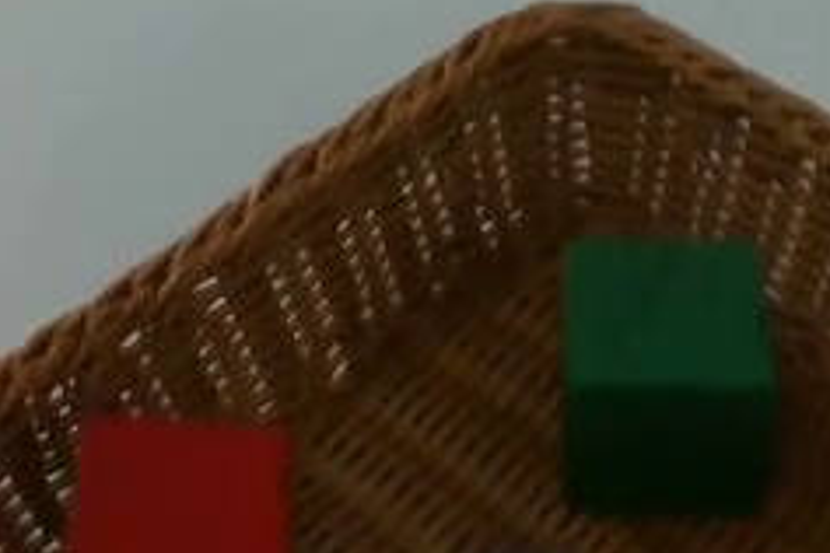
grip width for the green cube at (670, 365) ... 48mm
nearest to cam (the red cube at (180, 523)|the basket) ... the red cube
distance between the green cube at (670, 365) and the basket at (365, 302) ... 102mm
